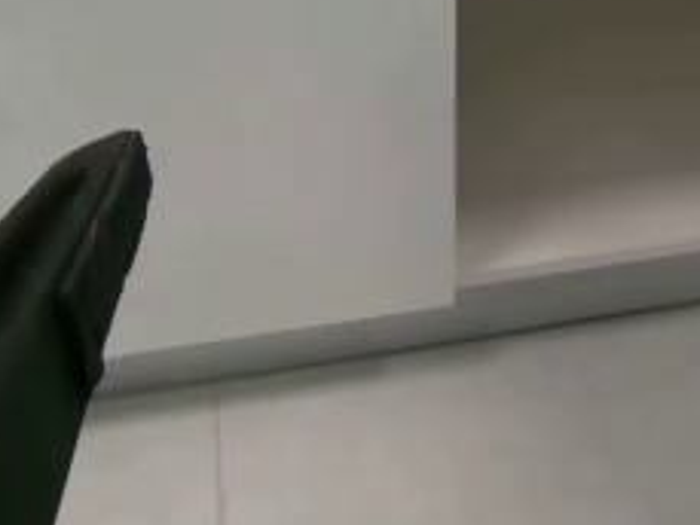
### Say which is more distant from the camera: the point at (325, 65) or the point at (246, 486).
The point at (246, 486)

### the point at (243, 270) vs the point at (588, 376), which is further away
The point at (588, 376)

### How far apart, point to point, are the point at (243, 270) and the point at (554, 508)? No need to be exact.
0.32m

